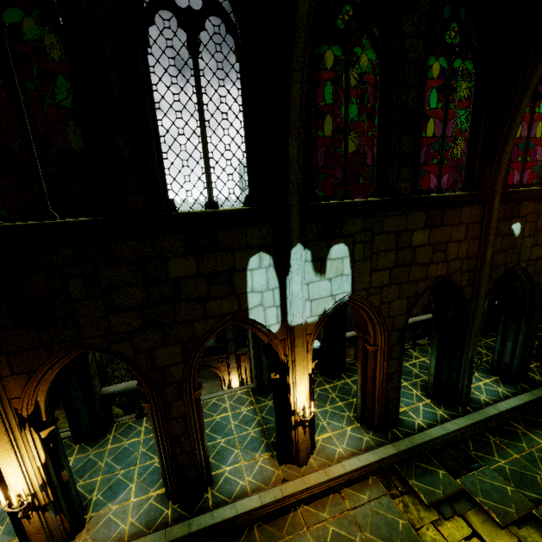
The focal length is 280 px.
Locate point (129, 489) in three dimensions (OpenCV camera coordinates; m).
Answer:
(-3.75, 5.80, 7.31)

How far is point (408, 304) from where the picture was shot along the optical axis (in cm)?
763

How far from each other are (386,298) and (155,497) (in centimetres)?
789

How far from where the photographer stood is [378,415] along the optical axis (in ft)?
27.7

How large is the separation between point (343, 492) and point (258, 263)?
633 cm

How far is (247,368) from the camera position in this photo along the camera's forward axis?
20.7 metres

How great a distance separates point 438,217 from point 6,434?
34.5ft

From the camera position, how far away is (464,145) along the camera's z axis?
24.2 ft

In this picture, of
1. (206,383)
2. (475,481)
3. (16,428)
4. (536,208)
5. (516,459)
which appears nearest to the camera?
(16,428)

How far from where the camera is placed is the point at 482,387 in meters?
10.1

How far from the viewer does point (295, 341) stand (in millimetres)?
6598

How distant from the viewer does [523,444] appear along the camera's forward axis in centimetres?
818

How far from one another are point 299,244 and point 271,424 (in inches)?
254

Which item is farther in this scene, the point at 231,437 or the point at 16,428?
the point at 231,437

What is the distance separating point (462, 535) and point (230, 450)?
19.6 ft

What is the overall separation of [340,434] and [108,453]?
714cm

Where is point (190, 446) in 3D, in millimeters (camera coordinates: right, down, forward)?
(-1910, 4175, 6551)

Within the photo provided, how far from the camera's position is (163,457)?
21.3ft

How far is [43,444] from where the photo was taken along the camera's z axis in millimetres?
5623

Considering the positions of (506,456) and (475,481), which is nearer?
(475,481)

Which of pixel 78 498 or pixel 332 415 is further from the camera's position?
pixel 332 415

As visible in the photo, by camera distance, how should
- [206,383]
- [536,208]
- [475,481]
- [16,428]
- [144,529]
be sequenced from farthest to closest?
[206,383], [536,208], [475,481], [144,529], [16,428]

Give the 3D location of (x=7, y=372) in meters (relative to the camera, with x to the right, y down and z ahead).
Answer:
(-4.77, 1.84, 5.03)
